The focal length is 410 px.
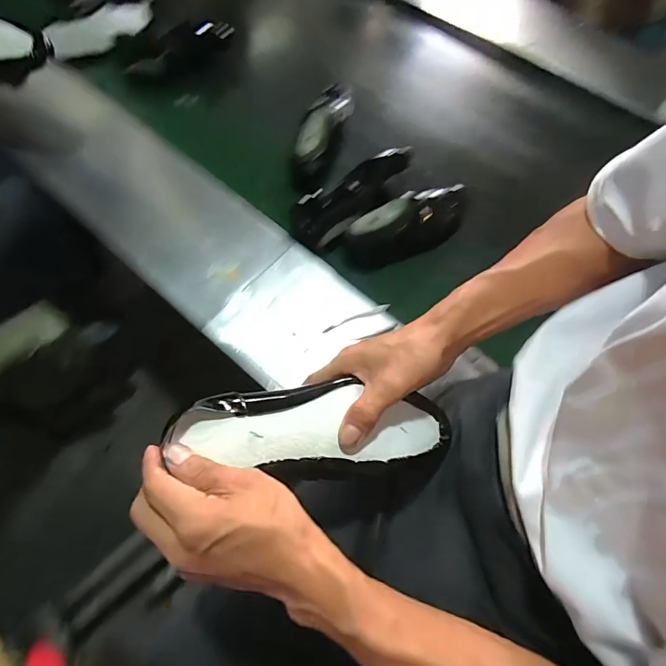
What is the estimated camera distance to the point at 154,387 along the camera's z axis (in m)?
1.398

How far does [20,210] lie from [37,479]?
0.866 metres

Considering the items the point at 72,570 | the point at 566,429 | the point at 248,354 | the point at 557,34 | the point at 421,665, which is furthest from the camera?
the point at 72,570

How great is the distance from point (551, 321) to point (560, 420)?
0.351ft

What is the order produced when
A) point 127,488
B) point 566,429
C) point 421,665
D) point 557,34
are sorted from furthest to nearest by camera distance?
1. point 127,488
2. point 557,34
3. point 566,429
4. point 421,665

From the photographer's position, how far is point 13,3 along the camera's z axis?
4.281 feet

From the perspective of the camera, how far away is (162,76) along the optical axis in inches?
38.38

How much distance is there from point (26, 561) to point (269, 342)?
1.138 m

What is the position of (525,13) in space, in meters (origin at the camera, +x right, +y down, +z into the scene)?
(0.497, -0.822, 1.055)

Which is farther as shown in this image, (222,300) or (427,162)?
(427,162)

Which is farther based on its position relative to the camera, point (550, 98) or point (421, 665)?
point (550, 98)

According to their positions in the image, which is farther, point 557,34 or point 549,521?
point 557,34

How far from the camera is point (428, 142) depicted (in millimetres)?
915

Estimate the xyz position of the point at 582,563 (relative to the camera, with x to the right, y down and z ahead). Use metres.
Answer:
(0.187, 0.173, 0.307)

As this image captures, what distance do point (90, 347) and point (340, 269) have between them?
32.28 inches

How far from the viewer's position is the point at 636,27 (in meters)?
1.140

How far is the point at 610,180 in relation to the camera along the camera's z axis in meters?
0.338

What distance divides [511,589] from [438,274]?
18.66 inches

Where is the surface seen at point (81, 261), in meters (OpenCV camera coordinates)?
(-0.614, -0.175, 0.994)

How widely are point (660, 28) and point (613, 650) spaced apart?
1.535m

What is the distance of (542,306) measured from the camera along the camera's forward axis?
37.9 cm

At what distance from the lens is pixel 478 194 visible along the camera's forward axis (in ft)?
2.690

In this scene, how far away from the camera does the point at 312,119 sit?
2.708 ft
